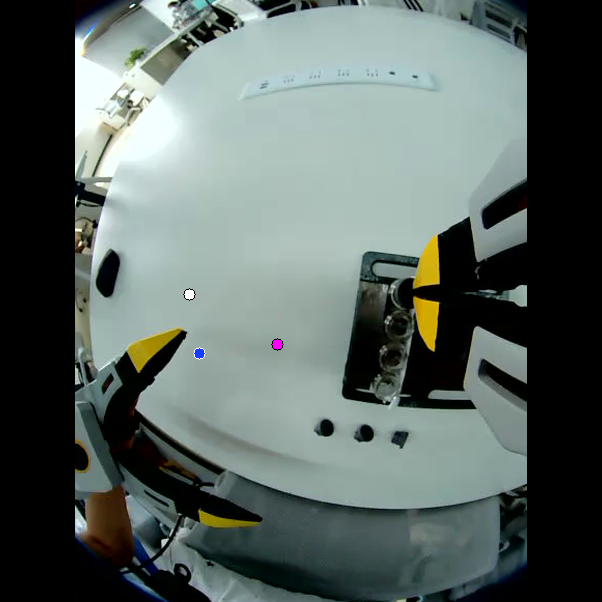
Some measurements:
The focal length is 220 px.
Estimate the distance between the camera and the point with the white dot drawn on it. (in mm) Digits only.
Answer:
249
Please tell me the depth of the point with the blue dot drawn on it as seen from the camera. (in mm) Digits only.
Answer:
246
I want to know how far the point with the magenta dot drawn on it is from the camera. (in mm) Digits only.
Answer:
214
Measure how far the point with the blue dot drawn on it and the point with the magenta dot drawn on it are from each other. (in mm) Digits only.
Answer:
108
